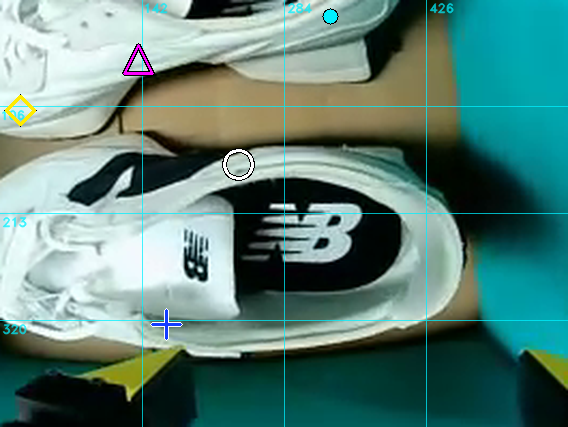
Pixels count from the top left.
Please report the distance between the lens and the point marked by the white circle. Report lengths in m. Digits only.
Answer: 0.176
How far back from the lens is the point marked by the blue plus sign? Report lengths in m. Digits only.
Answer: 0.181
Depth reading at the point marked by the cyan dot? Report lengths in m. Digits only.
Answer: 0.173
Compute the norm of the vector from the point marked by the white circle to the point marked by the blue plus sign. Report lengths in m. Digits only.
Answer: 0.073
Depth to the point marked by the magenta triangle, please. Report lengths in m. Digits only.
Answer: 0.184
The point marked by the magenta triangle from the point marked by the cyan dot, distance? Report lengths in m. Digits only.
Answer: 0.086
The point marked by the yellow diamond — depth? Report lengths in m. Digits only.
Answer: 0.218
